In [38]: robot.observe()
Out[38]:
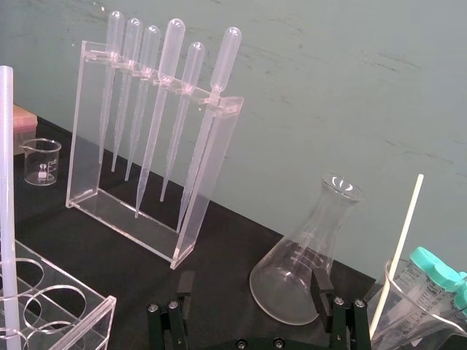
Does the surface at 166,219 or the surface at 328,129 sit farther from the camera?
surface at 328,129

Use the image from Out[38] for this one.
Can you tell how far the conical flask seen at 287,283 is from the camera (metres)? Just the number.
0.283

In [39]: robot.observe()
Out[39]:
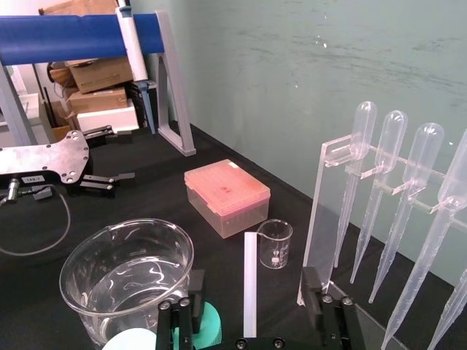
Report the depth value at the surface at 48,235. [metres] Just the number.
0.411

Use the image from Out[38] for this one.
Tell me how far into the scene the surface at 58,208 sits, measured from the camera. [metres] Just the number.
0.333

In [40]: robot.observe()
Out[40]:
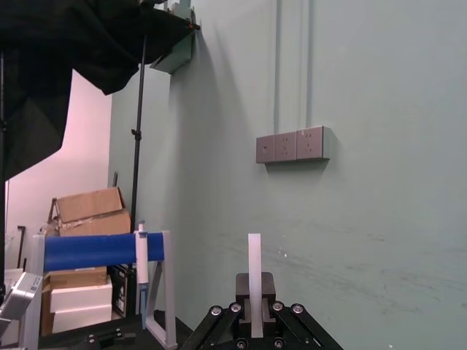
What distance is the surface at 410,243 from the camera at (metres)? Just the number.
0.612

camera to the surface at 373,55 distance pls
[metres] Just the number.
0.700

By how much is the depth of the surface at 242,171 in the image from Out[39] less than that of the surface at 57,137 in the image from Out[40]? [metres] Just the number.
0.727

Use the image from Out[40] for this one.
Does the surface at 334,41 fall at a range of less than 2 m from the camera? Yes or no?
Yes.

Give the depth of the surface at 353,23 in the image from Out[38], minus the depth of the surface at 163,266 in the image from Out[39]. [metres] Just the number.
0.278

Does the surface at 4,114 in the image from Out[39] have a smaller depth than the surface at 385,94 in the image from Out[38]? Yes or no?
Yes.

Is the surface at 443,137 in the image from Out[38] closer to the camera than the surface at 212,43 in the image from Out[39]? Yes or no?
Yes.

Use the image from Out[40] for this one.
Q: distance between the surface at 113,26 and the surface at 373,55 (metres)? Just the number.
0.923

